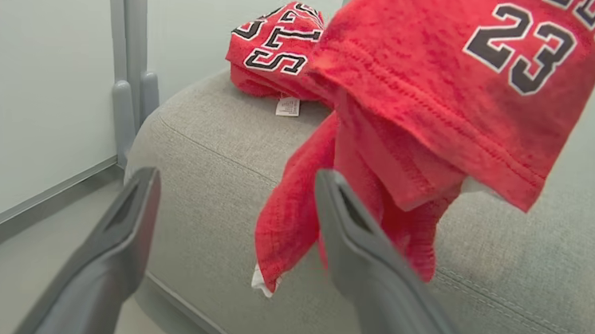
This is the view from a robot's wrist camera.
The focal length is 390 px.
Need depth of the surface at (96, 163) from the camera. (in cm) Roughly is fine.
approx. 70cm
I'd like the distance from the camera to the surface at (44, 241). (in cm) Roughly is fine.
approx. 62cm
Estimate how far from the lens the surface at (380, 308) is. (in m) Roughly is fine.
approx. 0.07m
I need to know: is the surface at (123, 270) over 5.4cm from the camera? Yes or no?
yes
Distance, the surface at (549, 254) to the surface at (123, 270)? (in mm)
approx. 355mm
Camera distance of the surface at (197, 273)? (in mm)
approx. 431mm
